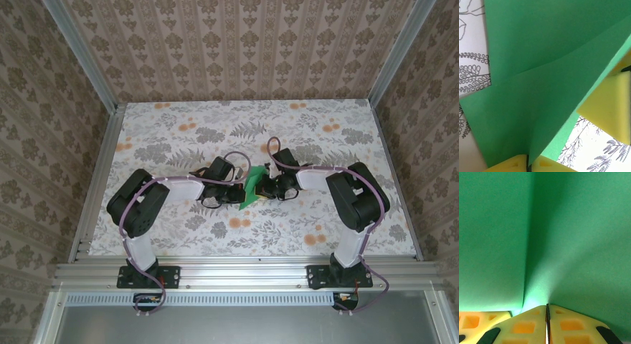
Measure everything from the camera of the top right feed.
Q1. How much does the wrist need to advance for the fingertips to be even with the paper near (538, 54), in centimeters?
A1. 2.0

